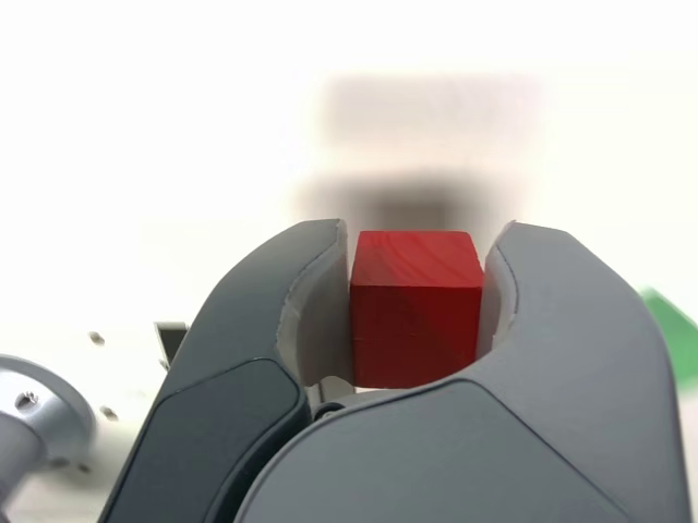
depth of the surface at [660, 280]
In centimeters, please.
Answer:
about 24.0 cm
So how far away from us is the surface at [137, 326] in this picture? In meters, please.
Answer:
about 0.259 m
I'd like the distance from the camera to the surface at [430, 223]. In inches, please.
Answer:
about 8.8 in
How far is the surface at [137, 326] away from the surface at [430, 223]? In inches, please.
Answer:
about 7.3 in
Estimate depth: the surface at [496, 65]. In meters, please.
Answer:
about 0.188 m
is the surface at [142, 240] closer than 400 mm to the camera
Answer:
yes
